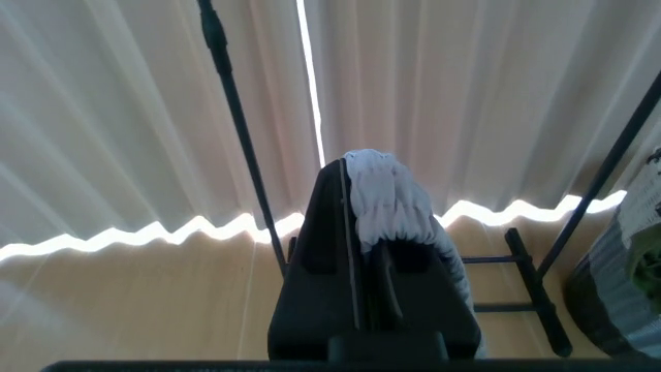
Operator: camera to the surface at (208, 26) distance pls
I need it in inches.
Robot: 19.7
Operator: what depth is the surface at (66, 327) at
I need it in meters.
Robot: 1.113
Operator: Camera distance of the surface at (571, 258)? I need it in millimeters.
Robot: 1104
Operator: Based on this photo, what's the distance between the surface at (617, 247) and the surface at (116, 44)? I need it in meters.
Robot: 1.310
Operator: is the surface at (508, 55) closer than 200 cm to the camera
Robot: yes
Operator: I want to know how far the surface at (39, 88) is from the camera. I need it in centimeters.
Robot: 92.0
